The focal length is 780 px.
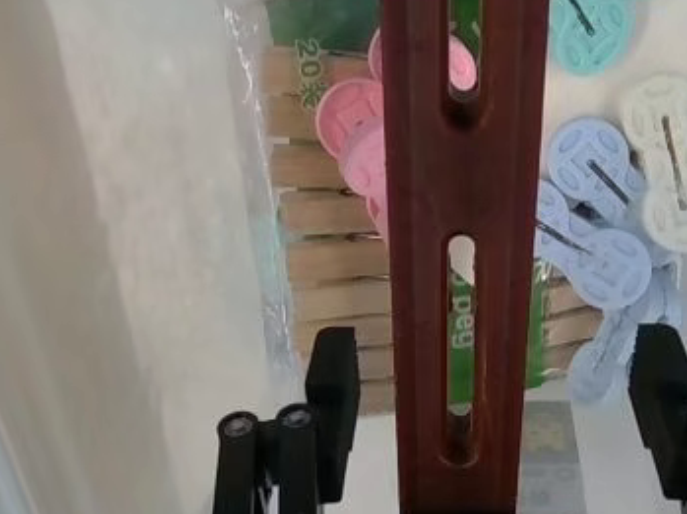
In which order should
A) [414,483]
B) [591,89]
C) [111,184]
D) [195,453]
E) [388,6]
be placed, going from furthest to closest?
[195,453], [111,184], [591,89], [414,483], [388,6]

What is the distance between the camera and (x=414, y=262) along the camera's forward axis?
0.116 m

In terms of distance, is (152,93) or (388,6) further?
(152,93)

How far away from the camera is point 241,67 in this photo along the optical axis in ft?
0.849

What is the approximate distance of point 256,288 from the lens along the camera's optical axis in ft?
0.967

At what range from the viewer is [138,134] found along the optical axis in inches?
10.86

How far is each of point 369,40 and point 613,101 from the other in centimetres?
7.9

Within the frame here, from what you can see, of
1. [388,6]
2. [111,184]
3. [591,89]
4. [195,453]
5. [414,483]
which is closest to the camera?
[388,6]

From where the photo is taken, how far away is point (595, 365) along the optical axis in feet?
0.896

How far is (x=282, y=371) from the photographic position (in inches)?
11.53

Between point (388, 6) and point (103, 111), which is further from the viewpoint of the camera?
point (103, 111)

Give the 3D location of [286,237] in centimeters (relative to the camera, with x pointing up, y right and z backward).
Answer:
(0.7, -1.9, -26.9)

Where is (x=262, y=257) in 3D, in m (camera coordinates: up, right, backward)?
(0.000, -0.027, -0.276)

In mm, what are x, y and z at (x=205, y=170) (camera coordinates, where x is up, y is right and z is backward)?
(30, -47, -278)

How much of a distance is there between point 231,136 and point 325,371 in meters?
0.127

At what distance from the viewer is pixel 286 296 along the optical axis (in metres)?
0.276

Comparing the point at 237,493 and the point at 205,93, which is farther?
the point at 205,93

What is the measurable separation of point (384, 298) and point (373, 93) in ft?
0.243

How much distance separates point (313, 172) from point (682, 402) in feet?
0.469

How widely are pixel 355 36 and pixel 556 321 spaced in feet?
0.407

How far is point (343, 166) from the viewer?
0.759 feet

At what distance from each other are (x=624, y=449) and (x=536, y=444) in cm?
4.2

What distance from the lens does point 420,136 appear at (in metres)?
0.107
